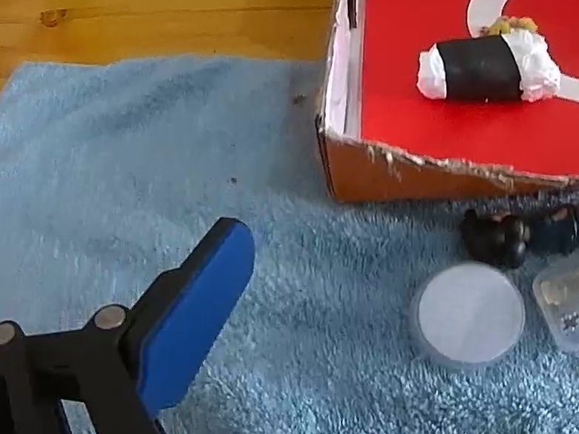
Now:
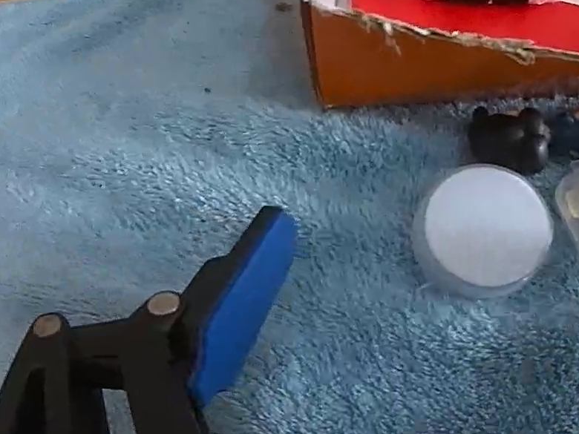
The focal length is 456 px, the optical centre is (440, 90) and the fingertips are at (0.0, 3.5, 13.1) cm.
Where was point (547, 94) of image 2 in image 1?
[531, 192]
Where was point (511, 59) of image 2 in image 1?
[493, 184]
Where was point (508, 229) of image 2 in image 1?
[487, 317]
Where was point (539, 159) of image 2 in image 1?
[518, 257]
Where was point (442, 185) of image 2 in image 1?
[435, 278]
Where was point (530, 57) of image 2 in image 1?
[509, 182]
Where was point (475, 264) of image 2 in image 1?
[459, 344]
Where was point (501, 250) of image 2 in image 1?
[481, 333]
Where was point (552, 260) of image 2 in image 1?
[526, 339]
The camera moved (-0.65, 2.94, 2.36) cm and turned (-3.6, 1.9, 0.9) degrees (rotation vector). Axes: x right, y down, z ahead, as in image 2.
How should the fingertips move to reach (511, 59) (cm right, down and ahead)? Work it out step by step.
In image 1: (493, 184)
Lens distortion: small
Without the rotation = (493, 184) rotated by (3.6, -1.9, -0.9) degrees = (478, 154)
Disparity in y = 154 - 59 = 95 px
Pixels from centre = 154 - 90 = 64 px
Depth = (focal length · move down - pixels from centre · move ahead) / disparity = (456 · 2.94 - 64 · 2.36) / 95 = (1340.64 - 151.04) / 95 = 1189.6 / 95 = 12.5 cm
Right of the camera = (x - centre x) · depth / focal length = (511 - 440) · 12.5 / 456 = 1.9 cm
Down from the camera = (y - centre y) · depth / focal length = (59 - 90) · 12.5 / 456 = -0.8 cm
From the fingertips = (right, down, depth) - fingertips = (1.9, -0.8, 12.5) - (0.0, 3.5, 13.1) = (1.9, -4.3, -0.6) cm
Between the fingers? no
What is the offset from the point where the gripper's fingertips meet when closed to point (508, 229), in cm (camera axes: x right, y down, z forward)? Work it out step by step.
In image 1: (487, 317)
Lens distortion: too large to triangulate
Depth ≈ 12.3 cm
Right of the camera ≈ 1.9 cm
Down from the camera ≈ 3.9 cm
From the fingertips = (right, down, depth) - fingertips = (1.9, 3.9, 12.3) - (0.0, 3.5, 13.1) = (1.9, 0.4, -0.8) cm
Between the fingers? yes
